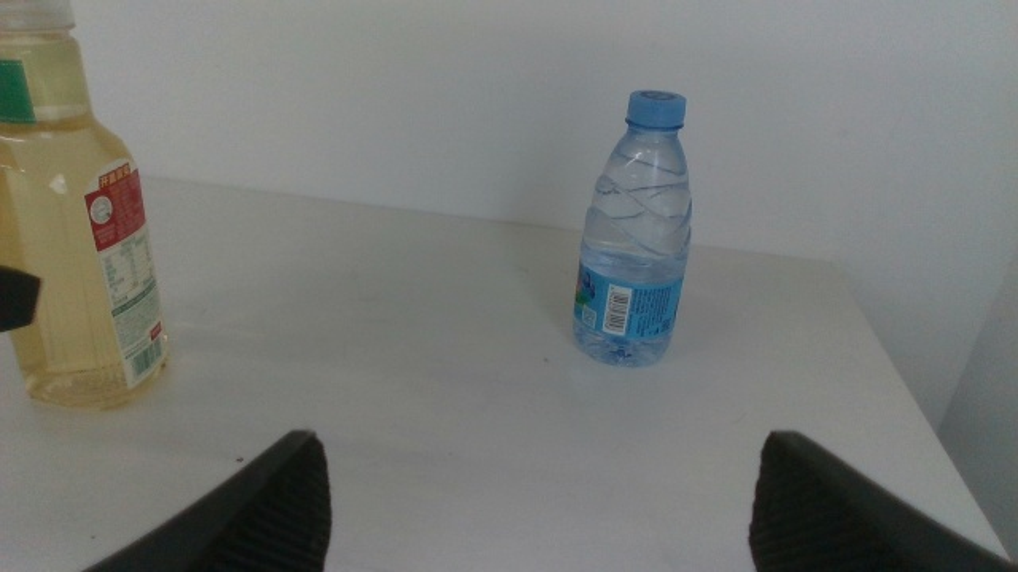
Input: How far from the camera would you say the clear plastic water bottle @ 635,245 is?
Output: Maybe 42.2 cm.
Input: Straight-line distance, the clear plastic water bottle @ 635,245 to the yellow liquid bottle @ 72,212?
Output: Looks like 29.0 cm.
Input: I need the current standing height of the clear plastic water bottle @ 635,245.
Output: It's 17.0 cm tall.
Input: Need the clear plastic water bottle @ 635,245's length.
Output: 17.1 cm, roughly.
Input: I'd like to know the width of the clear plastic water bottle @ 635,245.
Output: roughly 6.1 cm
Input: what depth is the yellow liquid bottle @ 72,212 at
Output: 33.1 cm or so.
